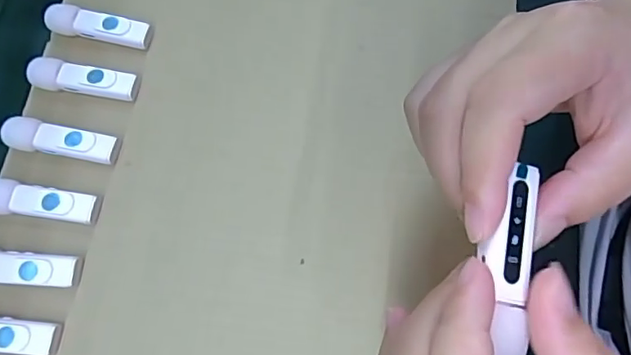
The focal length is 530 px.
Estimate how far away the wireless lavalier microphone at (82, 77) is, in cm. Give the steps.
Edges: (26, 70), (137, 89)
Physical size across the line of sight ≈ 6.8 cm
Size in pixels = √((137 − 26)² + (89 − 70)²) = 113 px
Distance from the camera = focal length × physical size ÷ size in pixels = 530 × 6.8 ÷ 113 = 31.9 cm
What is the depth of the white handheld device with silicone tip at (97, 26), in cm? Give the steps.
Edges: (43, 15), (151, 36)
Physical size across the line of sight ≈ 6.9 cm
Size in pixels = √((151 − 43)² + (36 − 15)²) = 110 px
Distance from the camera = focal length × physical size ÷ size in pixels = 530 × 6.9 ÷ 110 = 33.2 cm
